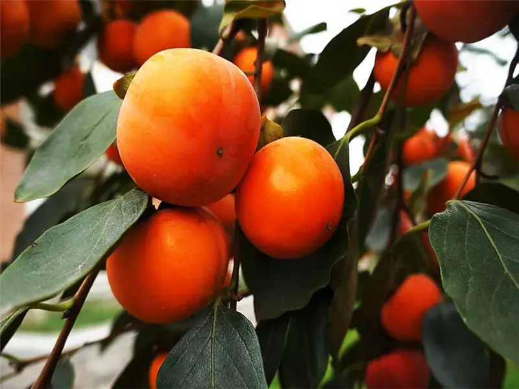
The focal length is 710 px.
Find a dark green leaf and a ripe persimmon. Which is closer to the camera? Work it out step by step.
Dark green leaf: at (71, 146), depth ≈ 33.5 cm
Ripe persimmon: at (188, 126), depth ≈ 26.4 cm
Compare the depths: 26.4 < 33.5
Answer: ripe persimmon
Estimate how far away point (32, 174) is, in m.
0.333
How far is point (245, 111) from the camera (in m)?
0.275
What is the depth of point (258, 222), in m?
0.291
